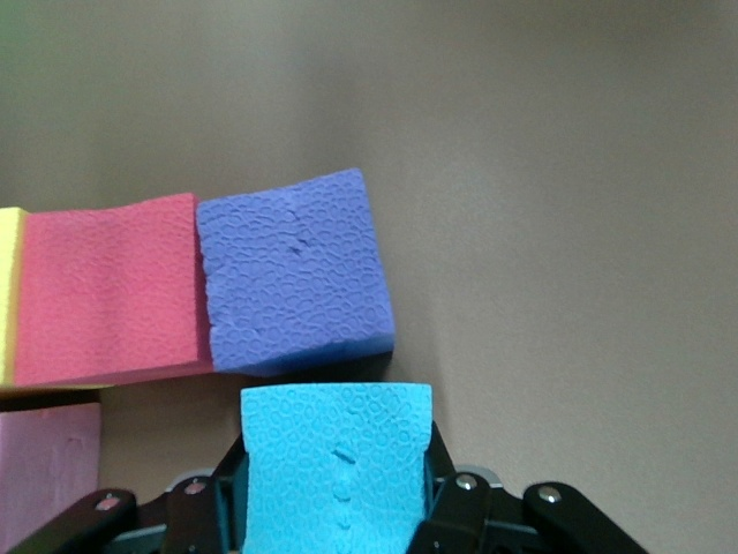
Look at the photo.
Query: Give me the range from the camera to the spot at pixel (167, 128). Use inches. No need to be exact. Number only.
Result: 9
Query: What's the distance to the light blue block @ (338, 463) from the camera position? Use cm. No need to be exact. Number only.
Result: 13
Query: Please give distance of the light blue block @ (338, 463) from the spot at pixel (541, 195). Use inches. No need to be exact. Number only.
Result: 6
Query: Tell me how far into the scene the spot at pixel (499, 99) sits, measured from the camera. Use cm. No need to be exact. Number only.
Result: 22
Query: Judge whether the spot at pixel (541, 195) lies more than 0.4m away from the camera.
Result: nope
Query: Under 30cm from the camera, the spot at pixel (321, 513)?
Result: yep
